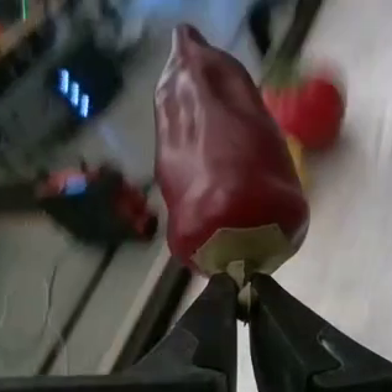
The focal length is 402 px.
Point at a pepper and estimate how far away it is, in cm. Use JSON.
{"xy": [225, 152], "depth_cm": 10.7}
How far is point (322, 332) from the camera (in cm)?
7.1
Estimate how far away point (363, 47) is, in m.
0.412
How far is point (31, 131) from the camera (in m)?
3.189
